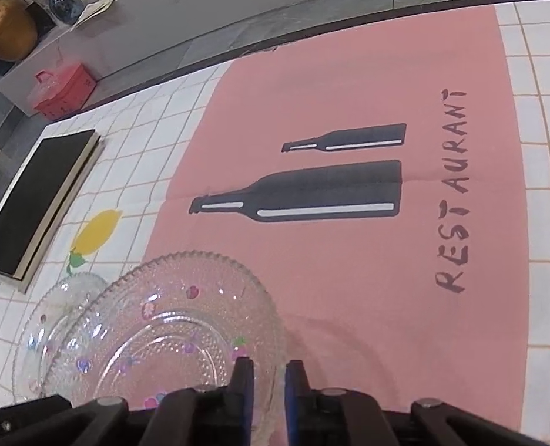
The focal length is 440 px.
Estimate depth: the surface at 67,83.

Estimated at 170.4 centimeters.

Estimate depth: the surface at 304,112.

Estimated at 37.1 centimeters.

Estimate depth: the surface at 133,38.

Estimated at 162.9 centimeters.

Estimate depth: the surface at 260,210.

Estimated at 33.1 centimeters.

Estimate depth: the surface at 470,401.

Estimated at 19.3 centimeters.

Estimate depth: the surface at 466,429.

Estimated at 7.5 centimeters.

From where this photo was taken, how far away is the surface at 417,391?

That's 20.9 centimeters.

